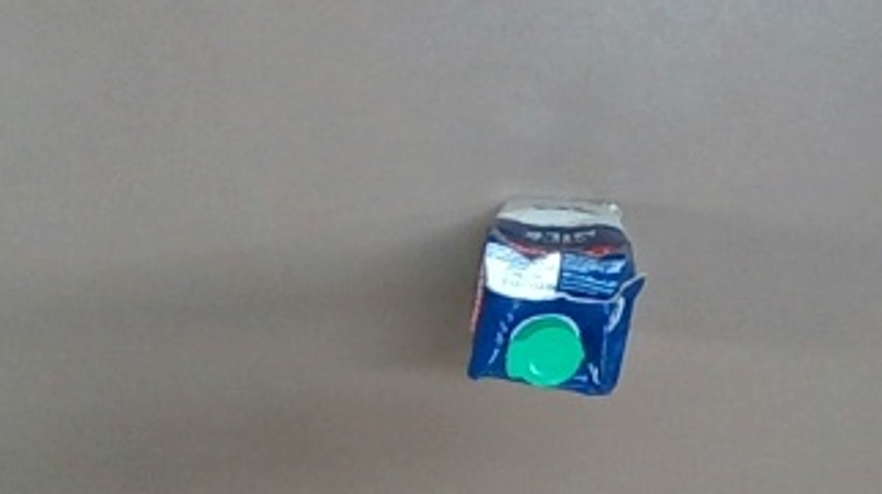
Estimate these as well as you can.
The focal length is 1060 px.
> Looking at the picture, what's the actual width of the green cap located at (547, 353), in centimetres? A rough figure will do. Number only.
3
